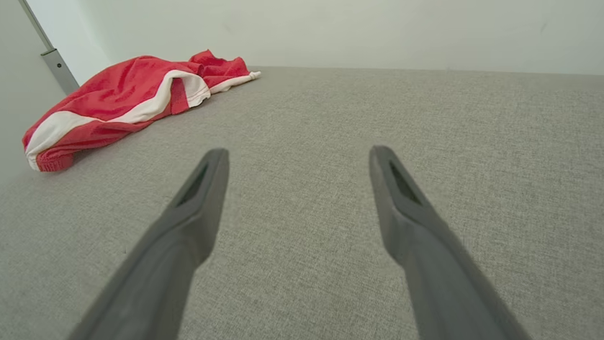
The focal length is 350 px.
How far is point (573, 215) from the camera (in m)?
0.189
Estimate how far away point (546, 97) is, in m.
0.296
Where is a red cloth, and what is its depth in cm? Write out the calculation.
Pixel: (148, 87)
Edge pixels: (24, 147), (214, 57)
Span in the image = sqrt((214 - 24)^2 + (147 - 57)^2) = 210 px
True span: about 26.3 cm
Depth = focal length * true span / span in the image = 350 * 26.3 / 210 = 43.8 cm
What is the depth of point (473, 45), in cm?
52.1
